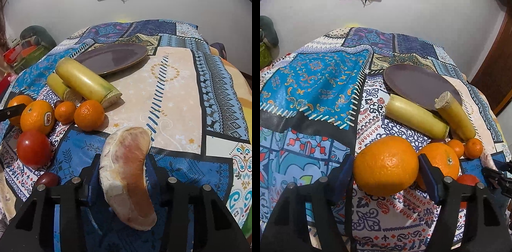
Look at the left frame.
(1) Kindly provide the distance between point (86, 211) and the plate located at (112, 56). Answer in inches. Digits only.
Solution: 12.0
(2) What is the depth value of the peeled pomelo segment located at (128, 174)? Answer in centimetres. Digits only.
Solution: 9.4
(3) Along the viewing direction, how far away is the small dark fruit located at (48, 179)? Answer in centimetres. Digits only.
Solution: 9.8
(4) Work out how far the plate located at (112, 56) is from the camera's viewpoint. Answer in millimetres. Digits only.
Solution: 258
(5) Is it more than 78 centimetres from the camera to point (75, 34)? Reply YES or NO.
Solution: NO
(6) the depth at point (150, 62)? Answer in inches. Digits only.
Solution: 8.4
